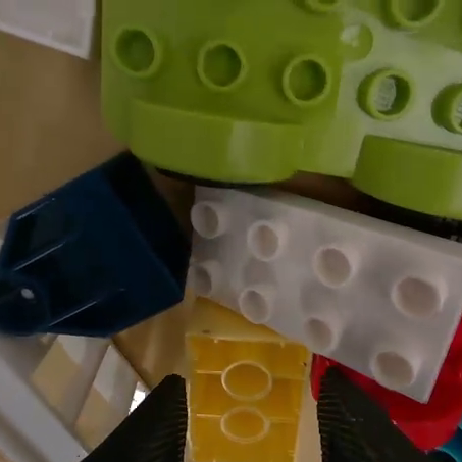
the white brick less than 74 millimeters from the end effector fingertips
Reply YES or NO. YES
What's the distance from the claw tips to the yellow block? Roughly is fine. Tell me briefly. That's about 11 millimeters.
